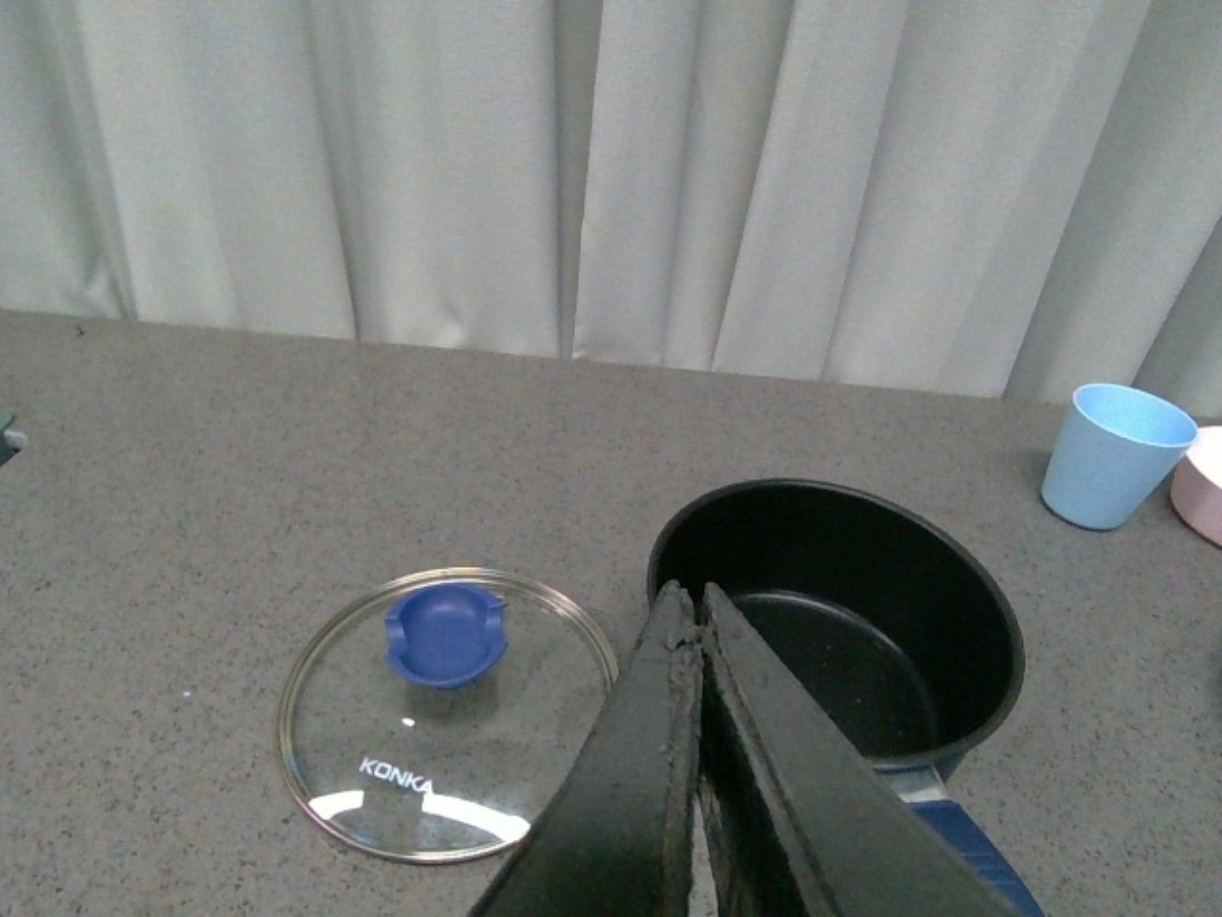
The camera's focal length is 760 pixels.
Splitting the image down the middle, would the left piece hold less or more of the lid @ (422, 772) than the right piece?
[A] less
[B] more
[B]
If the left half of the photo were blacked out, could you still see the lid?
[A] yes
[B] no
[B]
